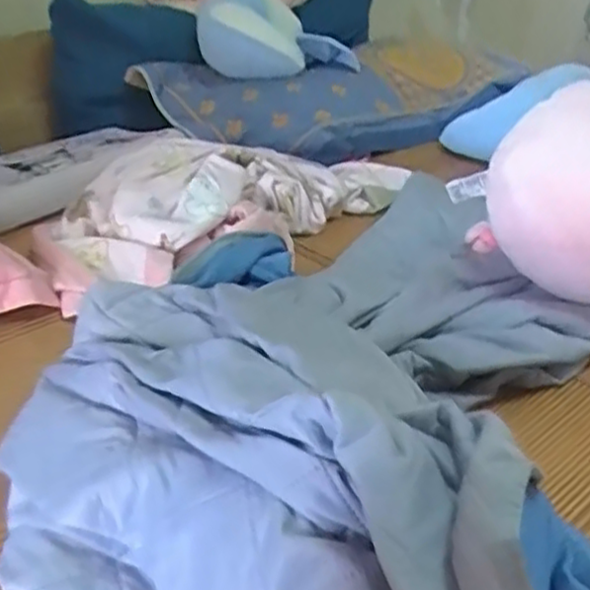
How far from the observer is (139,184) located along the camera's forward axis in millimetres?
1040

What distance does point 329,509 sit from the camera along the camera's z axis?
1.556 feet

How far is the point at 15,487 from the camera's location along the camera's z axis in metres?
0.613

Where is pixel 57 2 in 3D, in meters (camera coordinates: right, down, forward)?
(-0.401, -0.494, 1.267)

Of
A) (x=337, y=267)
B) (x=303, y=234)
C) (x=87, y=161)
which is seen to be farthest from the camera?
(x=87, y=161)

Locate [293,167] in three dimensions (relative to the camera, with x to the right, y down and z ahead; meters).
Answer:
(-0.003, -0.201, 1.168)

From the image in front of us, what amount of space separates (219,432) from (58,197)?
0.847m

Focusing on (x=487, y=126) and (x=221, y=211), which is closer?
(x=221, y=211)

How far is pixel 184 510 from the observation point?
1.733 feet

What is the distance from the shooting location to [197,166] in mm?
1031

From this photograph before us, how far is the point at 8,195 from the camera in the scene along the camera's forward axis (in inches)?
47.78

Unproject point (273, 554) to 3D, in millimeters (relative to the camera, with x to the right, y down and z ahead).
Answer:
(-14, 165, 465)

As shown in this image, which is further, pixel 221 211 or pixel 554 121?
pixel 221 211

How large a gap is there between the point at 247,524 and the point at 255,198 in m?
0.663

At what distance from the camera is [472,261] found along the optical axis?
90.2 cm

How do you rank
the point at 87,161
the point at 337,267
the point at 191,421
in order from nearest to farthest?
the point at 191,421 < the point at 337,267 < the point at 87,161

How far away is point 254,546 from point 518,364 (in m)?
0.362

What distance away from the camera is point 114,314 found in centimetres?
71.7

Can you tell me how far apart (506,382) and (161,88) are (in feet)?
3.818

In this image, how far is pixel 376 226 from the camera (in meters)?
1.027

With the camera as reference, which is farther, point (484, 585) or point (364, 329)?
point (364, 329)

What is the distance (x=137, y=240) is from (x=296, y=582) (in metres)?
0.573

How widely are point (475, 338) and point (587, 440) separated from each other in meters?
0.141
